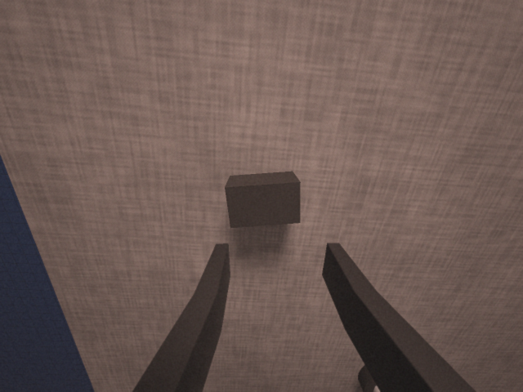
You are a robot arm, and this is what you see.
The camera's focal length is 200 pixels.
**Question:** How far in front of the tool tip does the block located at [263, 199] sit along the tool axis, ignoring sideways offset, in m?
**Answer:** Approximately 0.063 meters

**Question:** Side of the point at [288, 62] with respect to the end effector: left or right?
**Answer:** Right

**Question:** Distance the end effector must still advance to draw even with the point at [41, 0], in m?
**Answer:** Approximately 0.095 meters

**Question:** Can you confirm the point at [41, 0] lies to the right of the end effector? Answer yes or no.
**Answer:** No

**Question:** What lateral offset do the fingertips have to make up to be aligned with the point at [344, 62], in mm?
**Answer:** 57 millimeters right

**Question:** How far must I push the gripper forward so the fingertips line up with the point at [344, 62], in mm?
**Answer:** Approximately 97 millimeters

